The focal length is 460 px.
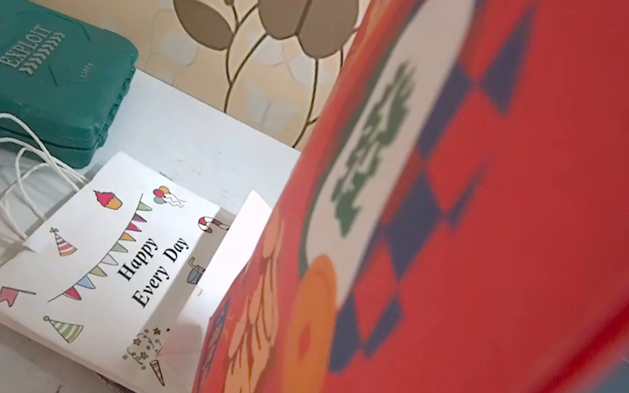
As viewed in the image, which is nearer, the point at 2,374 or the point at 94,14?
the point at 2,374

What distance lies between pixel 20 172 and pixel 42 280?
142 mm

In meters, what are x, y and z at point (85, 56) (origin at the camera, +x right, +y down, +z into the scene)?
(-0.275, -0.156, 0.531)

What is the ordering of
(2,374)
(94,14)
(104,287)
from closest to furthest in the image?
1. (2,374)
2. (104,287)
3. (94,14)

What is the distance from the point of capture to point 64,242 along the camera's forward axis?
0.361m

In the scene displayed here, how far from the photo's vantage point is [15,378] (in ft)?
0.933

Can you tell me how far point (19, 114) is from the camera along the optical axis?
415 millimetres

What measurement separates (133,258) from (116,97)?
0.225 meters

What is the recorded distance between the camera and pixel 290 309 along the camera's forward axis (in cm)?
11.3

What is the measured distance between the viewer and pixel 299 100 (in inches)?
30.21

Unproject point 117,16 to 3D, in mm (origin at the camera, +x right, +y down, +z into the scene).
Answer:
(-326, -276, 737)

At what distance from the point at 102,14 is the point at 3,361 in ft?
1.994

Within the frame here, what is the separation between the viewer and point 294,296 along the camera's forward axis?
0.375 feet

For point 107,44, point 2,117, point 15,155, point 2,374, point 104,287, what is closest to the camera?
point 2,374

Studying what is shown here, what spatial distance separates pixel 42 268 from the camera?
33.3 centimetres

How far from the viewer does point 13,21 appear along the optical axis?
51.6cm

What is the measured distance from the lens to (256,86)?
76.5cm

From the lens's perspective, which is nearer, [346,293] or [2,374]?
[346,293]

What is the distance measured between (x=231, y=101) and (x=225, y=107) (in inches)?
0.53

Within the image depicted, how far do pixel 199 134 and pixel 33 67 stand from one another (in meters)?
0.213

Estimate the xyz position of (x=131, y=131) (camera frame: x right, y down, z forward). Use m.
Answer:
(-0.230, -0.075, 0.554)

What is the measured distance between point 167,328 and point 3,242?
0.157m

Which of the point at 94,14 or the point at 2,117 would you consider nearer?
the point at 2,117
